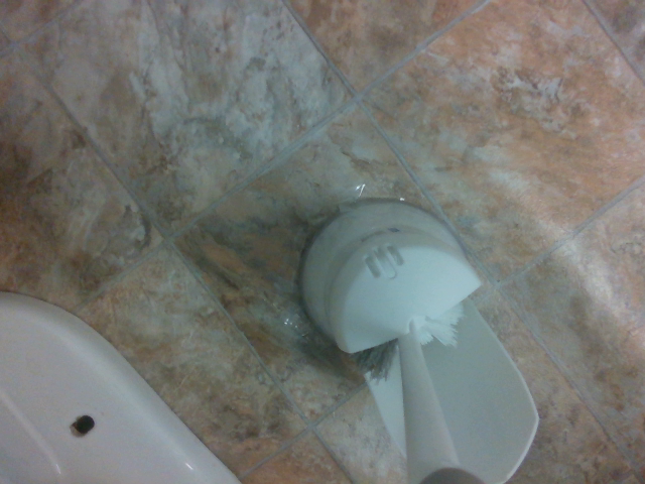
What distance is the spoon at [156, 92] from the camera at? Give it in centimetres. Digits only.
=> no spoon in this image
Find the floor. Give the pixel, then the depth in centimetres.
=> [203, 92], 40.5 centimeters
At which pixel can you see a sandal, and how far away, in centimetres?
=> not in this picture
